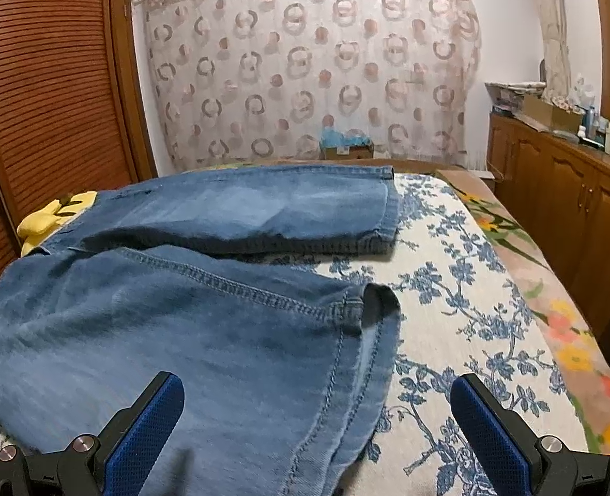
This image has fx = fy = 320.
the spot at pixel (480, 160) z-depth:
1.96 m
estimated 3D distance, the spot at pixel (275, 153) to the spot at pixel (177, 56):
1.05 m
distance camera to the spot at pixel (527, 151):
1.43 m
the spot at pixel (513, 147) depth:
1.59 m
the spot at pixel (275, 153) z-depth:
2.17 m
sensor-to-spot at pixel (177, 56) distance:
1.86 m
